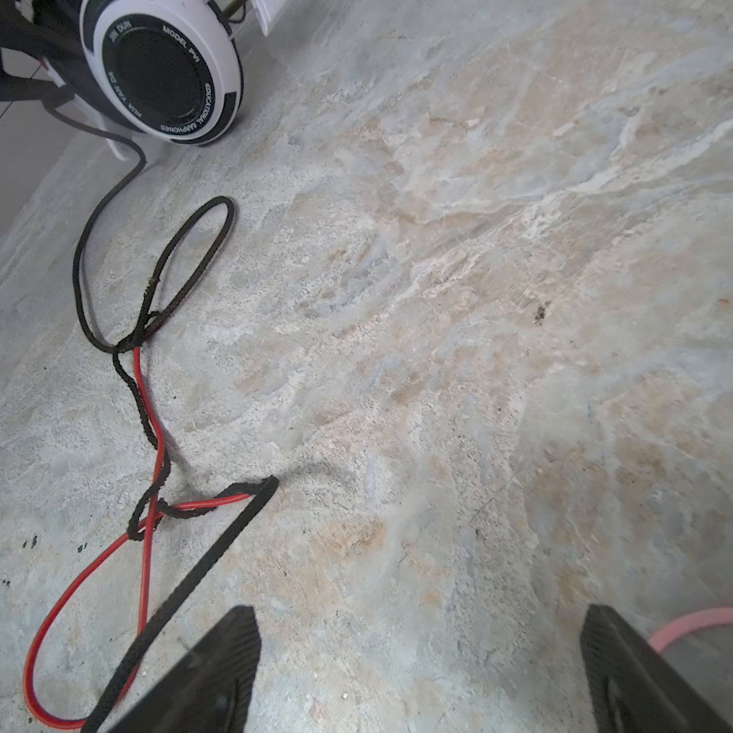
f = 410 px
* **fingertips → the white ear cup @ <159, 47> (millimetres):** 373
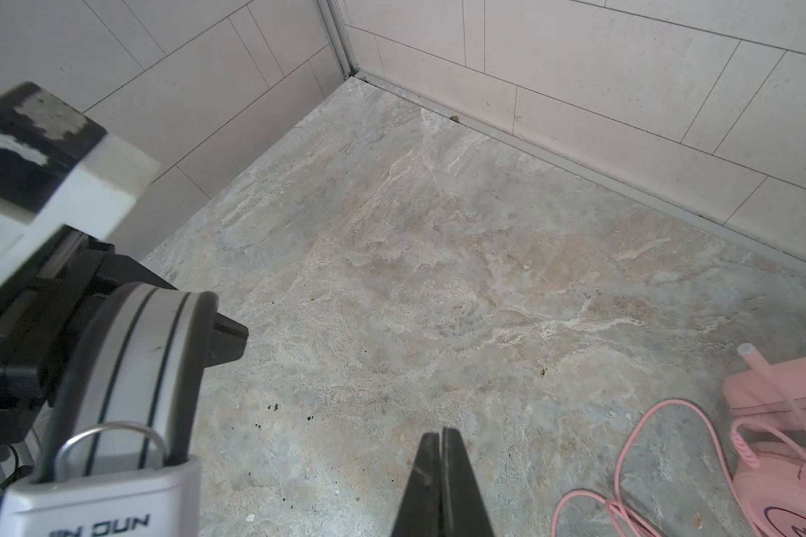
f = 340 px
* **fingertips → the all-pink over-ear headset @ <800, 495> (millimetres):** 329
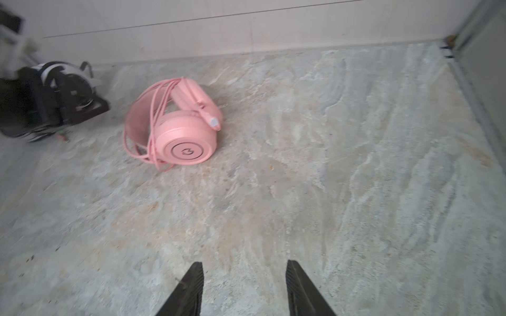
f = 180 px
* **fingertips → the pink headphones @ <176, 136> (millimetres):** 230
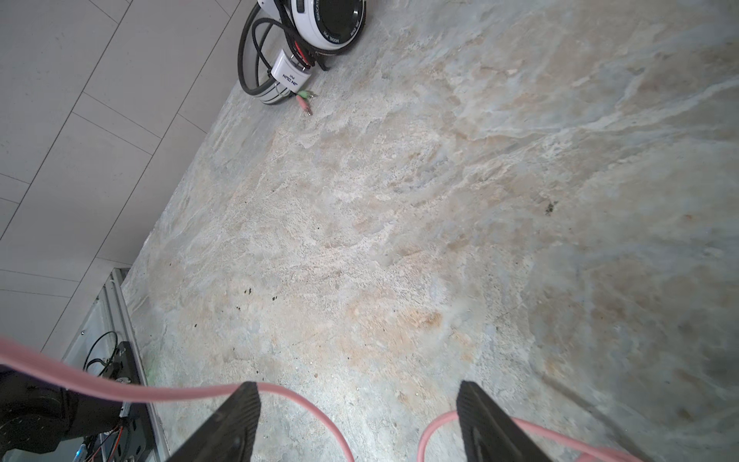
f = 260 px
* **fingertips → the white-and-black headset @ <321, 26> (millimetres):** 377
